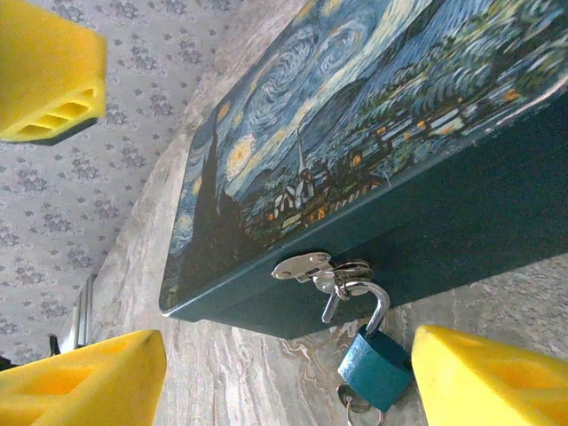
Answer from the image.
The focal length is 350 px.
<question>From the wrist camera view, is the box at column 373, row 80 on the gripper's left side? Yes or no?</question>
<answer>No.</answer>
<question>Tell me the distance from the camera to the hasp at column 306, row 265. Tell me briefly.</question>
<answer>10.6 cm from the camera.</answer>
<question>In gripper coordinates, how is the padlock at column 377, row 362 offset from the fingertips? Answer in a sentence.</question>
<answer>The move is 3.2 cm right, 3.1 cm down and 2.0 cm forward.</answer>
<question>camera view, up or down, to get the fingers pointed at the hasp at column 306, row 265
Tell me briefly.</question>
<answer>Up.</answer>
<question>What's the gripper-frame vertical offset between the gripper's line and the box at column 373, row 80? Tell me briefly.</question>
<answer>A correction of 6.4 cm up.</answer>
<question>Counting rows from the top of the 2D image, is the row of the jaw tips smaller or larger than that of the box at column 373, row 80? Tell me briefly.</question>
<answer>The row number is larger for the jaw tips.</answer>
